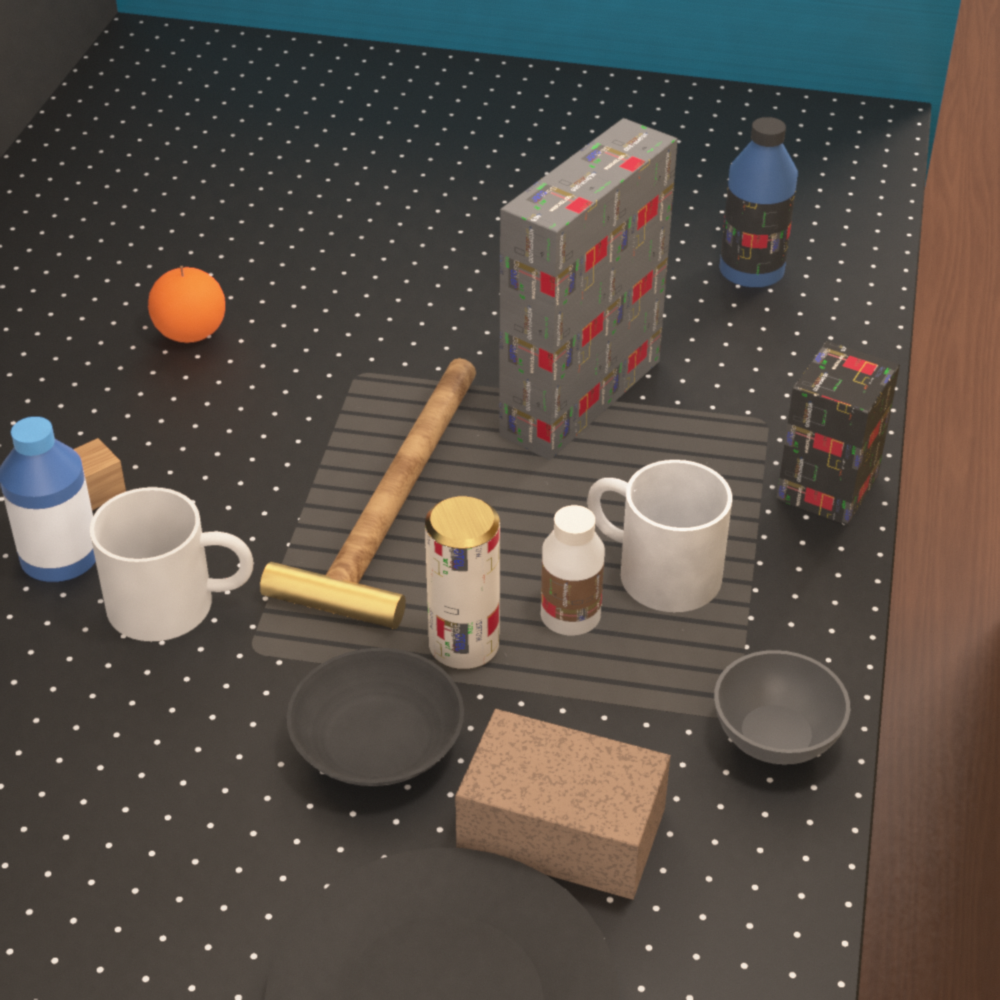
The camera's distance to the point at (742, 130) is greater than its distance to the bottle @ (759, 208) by 27 cm.
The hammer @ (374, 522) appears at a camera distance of 142 cm.
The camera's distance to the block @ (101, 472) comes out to 145 cm.
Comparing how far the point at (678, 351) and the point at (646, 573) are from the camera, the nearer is the point at (646, 573).
